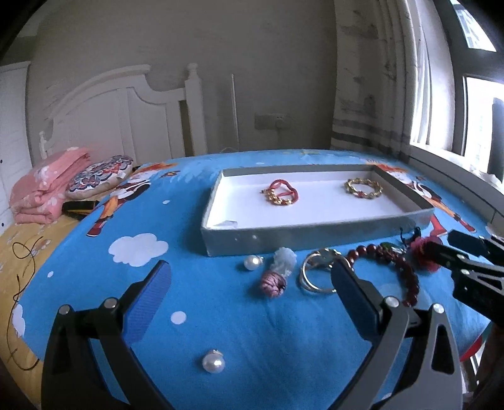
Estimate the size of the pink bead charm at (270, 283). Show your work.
Actual size ≈ 2.0 cm
Endpoints: (260, 278), (284, 291)
Size in the image = √((284 − 260)² + (291 − 278)²) = 27 px
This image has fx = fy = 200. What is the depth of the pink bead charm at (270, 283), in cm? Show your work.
Depth = focal length × actual size / size in the image = 200 × 2.0 / 27 = 14.8 cm
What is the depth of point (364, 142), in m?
0.665
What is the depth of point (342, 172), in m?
0.324
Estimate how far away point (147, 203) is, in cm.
30.6
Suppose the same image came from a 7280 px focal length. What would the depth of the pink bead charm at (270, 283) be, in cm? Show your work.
Depth = focal length × actual size / size in the image = 7280 × 2.0 / 27 = 539.3 cm
